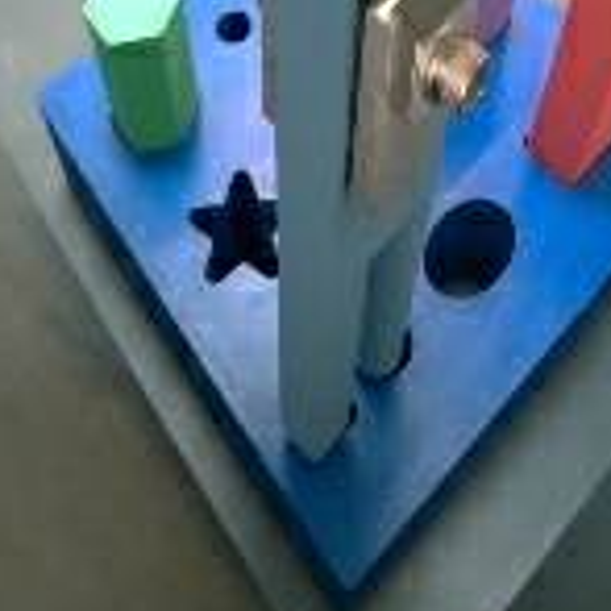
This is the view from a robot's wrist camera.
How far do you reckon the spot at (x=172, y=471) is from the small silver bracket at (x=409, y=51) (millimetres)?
Around 200 millimetres, point to point.
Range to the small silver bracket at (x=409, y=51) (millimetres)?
I'd say 112 millimetres.
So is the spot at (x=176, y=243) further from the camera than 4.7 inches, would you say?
Yep
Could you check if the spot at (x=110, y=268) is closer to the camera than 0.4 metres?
Yep
